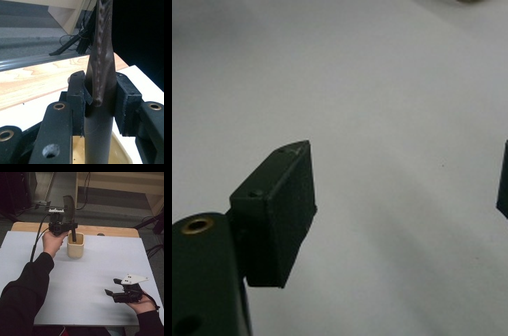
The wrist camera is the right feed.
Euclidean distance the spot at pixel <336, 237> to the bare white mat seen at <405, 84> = 124 mm.
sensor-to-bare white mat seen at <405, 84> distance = 223 mm.
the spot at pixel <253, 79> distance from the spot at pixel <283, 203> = 192 mm.
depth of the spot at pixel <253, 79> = 250 mm.
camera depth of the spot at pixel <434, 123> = 201 mm.
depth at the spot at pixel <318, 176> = 195 mm.
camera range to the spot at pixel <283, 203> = 82 mm.
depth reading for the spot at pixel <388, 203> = 177 mm.
